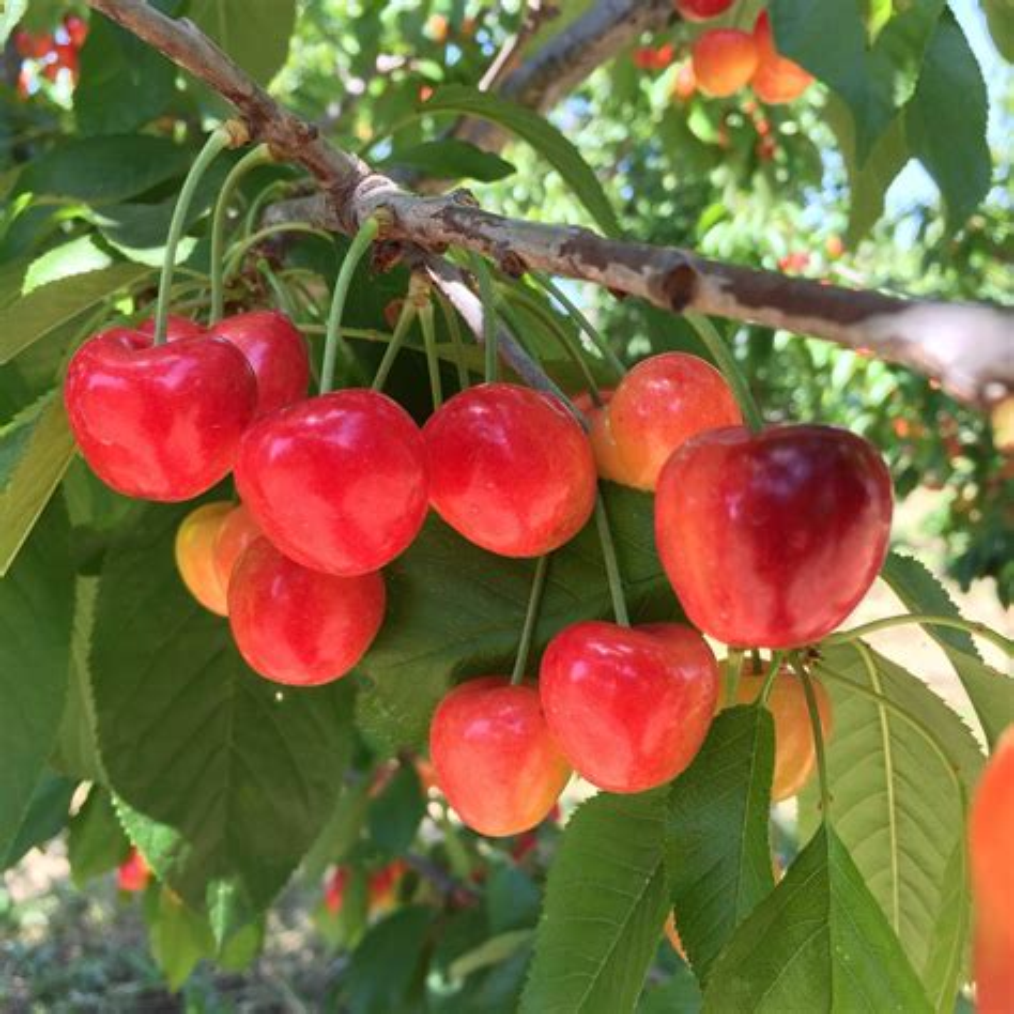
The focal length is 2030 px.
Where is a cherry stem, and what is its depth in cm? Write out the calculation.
Position in the image: (180, 221)
Endpoints: (152, 343), (217, 127)
Apparent size = sqrt((217 - 152)^2 + (343 - 127)^2) = 226 px
Physical size ≈ 3.0 cm
Depth = focal length * physical size / apparent size = 2030 * 3.0 / 226 = 26.9 cm
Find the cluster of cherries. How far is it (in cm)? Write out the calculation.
Position in the image: (508, 499)
Endpoints: (78, 441), (841, 615)
Apparent size = sqrt((841 - 78)^2 + (615 - 441)^2) = 783 px
Physical size ≈ 9.6 cm
Depth = focal length * physical size / apparent size = 2030 * 9.6 / 783 = 24.9 cm
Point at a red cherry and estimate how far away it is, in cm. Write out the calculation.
Position in the image: (773, 531)
Endpoints: (666, 572), (888, 486)
Apparent size = sqrt((888 - 666)^2 + (572 - 486)^2) = 238 px
Physical size ≈ 2.5 cm
Depth = focal length * physical size / apparent size = 2030 * 2.5 / 238 = 21.3 cm
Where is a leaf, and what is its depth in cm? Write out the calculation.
Position in the image: (206, 736)
Endpoints: (125, 540), (270, 899)
Apparent size = sqrt((270 - 125)^2 + (899 - 540)^2) = 387 px
Physical size ≈ 6.3 cm
Depth = focal length * physical size / apparent size = 2030 * 6.3 / 387 = 33.0 cm
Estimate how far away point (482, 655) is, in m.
0.278
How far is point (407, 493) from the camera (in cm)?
24.2
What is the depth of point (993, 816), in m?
0.151
